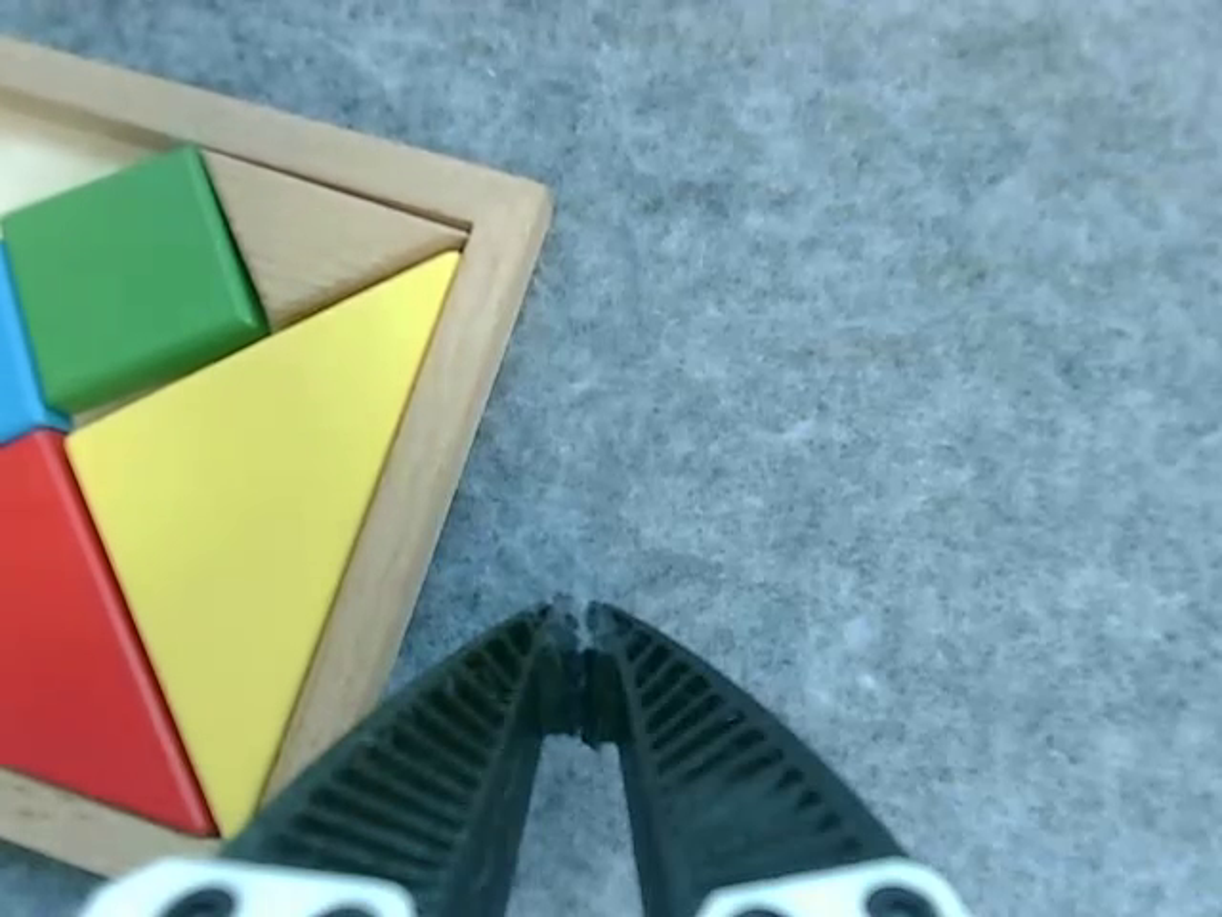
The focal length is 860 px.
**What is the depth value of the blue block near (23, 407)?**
Around 0.135 metres.

